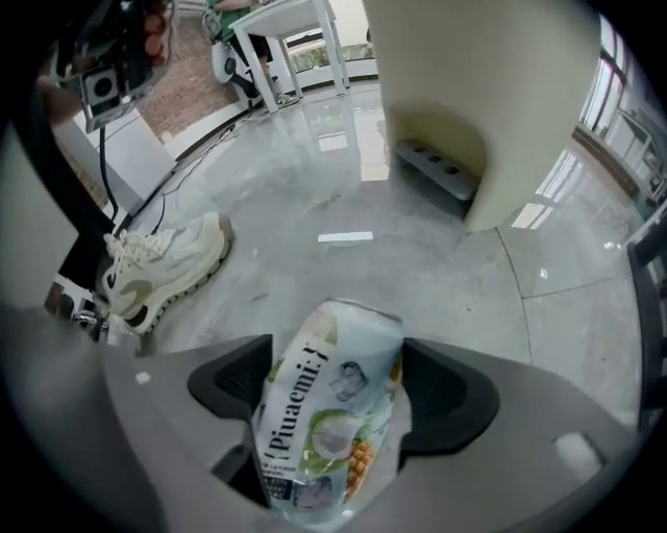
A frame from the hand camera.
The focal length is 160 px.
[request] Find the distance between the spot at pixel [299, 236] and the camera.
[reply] The depth is 22.8 cm.
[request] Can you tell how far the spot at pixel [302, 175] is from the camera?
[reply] It's about 30.4 cm away.
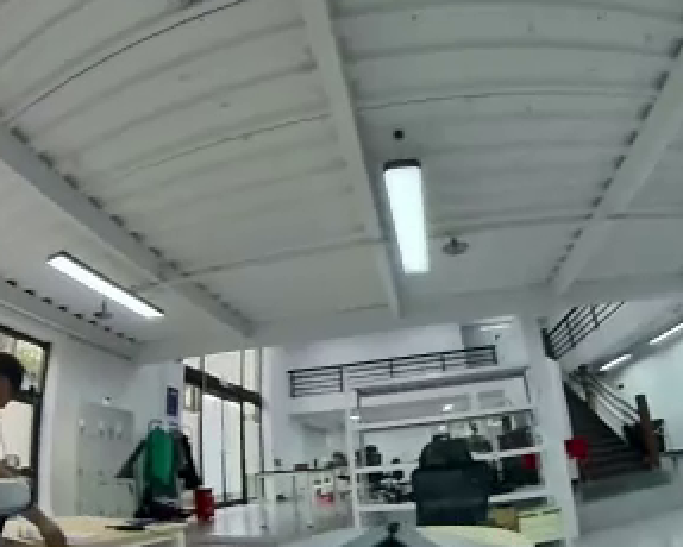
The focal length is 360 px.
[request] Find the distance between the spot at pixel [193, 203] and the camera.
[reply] The depth is 256.7 cm.
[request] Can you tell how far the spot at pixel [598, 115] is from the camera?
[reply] It's about 184.5 cm away.
